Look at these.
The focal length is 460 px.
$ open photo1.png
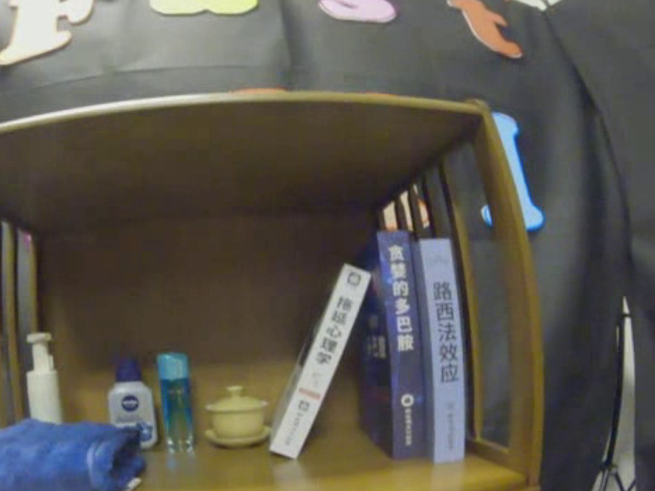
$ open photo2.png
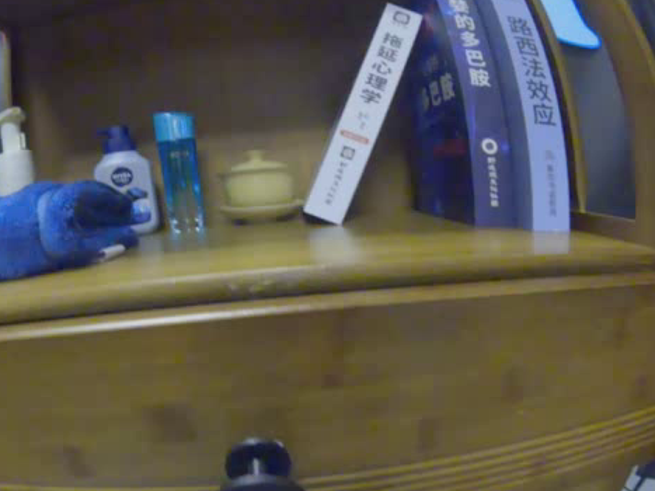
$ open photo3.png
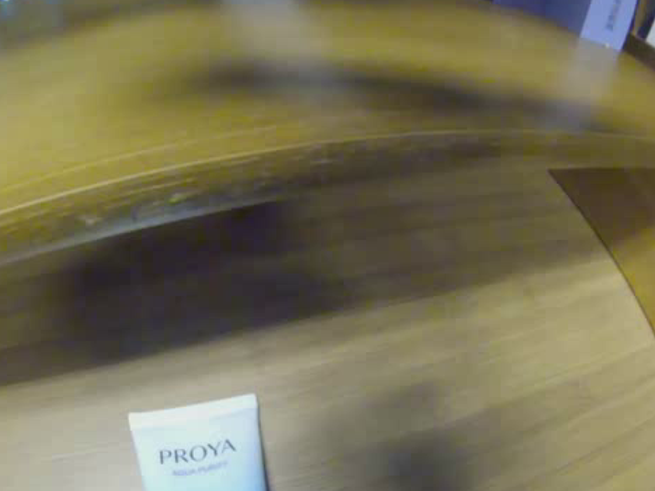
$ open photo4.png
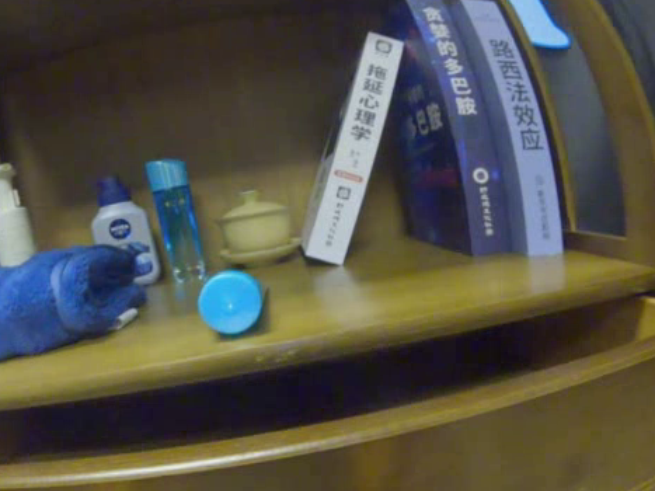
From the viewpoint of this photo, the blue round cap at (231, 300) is 21.5 cm away.
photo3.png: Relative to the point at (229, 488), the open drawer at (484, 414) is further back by 4.6 cm.
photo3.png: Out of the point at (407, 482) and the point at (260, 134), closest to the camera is the point at (260, 134).
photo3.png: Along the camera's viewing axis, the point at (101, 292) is 19.1 cm out.
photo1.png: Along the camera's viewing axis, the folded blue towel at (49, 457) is 29.3 cm out.
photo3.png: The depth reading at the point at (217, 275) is 20.4 cm.
